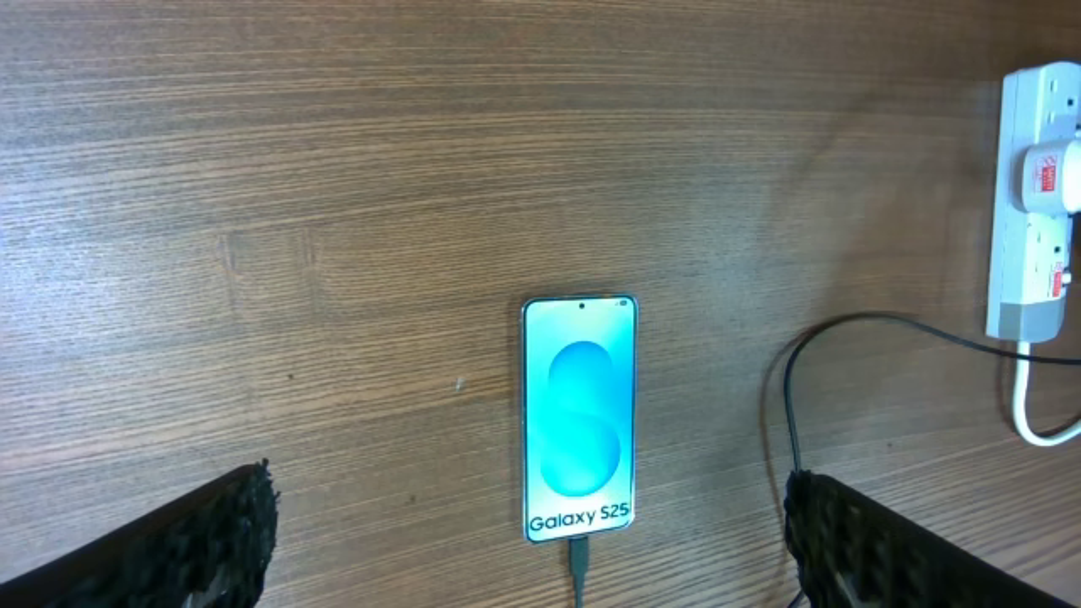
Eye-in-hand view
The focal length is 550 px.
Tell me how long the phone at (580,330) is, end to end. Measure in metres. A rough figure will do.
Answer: 0.14 metres
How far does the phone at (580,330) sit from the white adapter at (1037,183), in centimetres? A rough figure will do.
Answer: 35 centimetres
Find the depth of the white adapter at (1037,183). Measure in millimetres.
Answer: 382 millimetres
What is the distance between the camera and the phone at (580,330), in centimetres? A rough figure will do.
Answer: 31 centimetres
